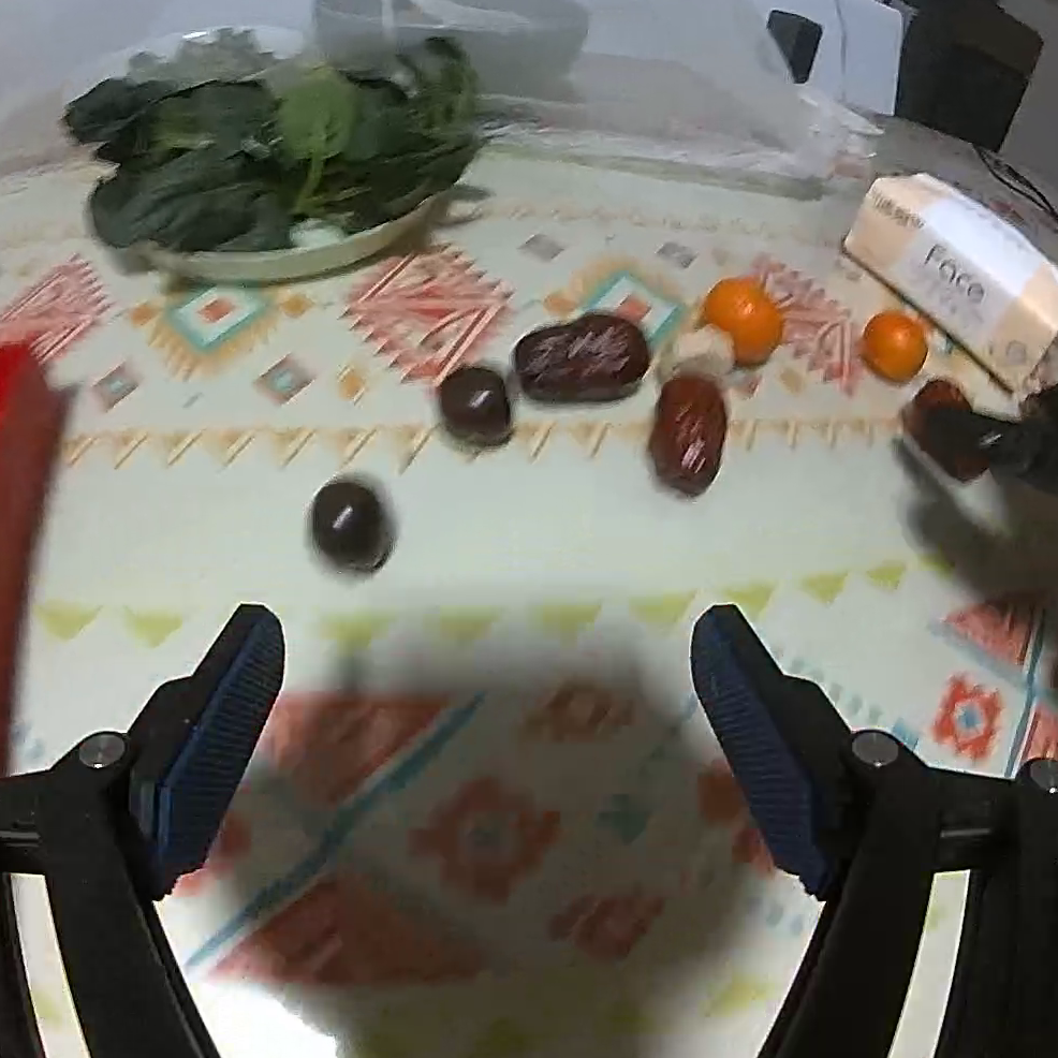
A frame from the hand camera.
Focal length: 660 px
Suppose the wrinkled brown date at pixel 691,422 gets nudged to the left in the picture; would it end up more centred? yes
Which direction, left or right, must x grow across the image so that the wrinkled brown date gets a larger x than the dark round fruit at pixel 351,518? right
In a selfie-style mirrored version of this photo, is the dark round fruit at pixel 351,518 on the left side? no
